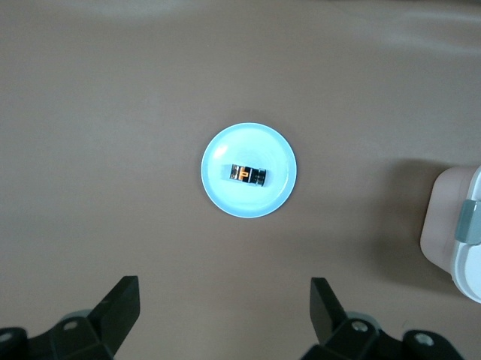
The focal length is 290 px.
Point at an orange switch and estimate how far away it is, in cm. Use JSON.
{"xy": [248, 175], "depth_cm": 54.8}
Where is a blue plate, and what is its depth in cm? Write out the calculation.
Location: (225, 193)
Edge pixels: (201, 170), (296, 170)
Size in the image = 296 − 201 = 95 px
Real size ≈ 18.6 cm
Distance = focal length × real size ÷ size in the image = 290 × 18.6 ÷ 95 = 56.8 cm
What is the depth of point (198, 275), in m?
0.598
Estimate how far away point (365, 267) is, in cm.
59.1
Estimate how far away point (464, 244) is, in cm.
43.4
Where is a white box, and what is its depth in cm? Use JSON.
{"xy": [458, 229], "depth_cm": 43.8}
